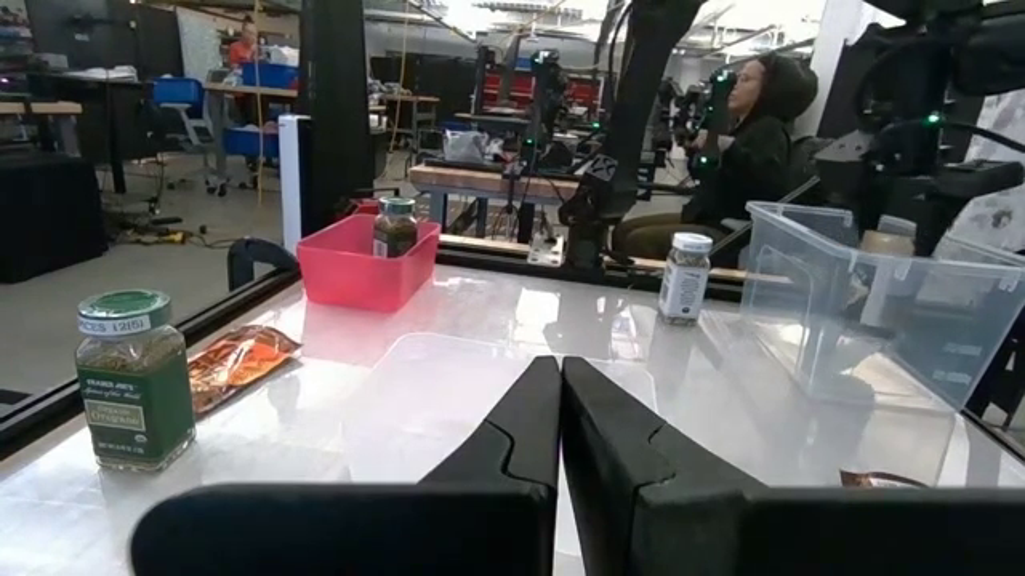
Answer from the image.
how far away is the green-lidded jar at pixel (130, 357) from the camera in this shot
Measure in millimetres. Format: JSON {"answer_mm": 297}
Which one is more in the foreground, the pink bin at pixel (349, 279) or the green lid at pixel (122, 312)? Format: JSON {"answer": "green lid"}
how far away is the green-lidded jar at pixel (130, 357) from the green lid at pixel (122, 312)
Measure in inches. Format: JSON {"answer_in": 1.1}
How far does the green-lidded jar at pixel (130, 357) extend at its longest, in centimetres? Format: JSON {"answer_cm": 11.3}
